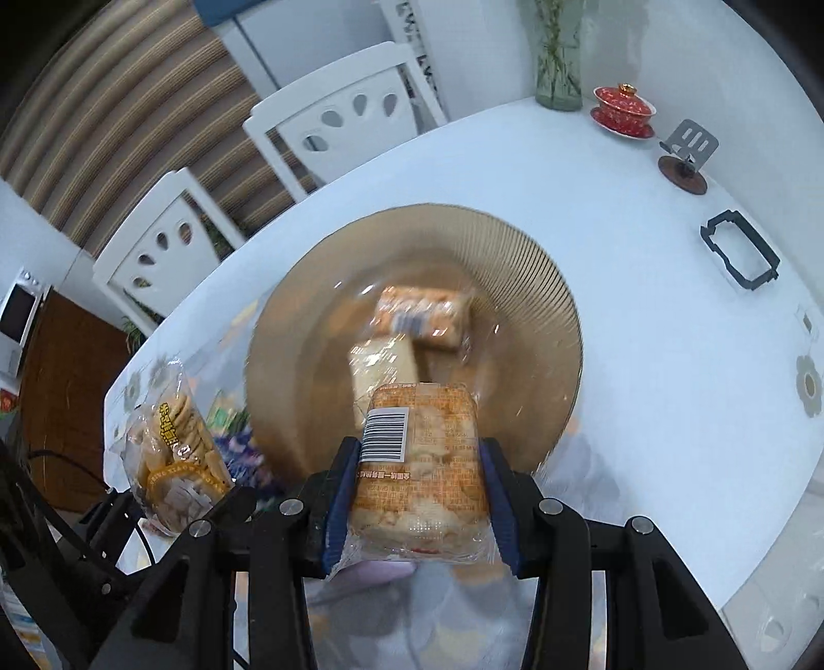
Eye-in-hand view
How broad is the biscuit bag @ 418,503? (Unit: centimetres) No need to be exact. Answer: 4 cm
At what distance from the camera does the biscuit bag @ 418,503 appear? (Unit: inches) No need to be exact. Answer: It's about 4 in away.
